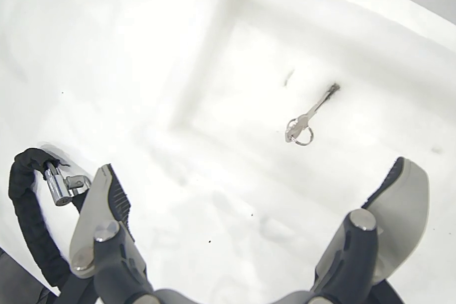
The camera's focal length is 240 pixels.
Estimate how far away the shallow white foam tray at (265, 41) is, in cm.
19.4
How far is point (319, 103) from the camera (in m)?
0.190
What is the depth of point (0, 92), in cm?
31.5
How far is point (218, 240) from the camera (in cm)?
27.8
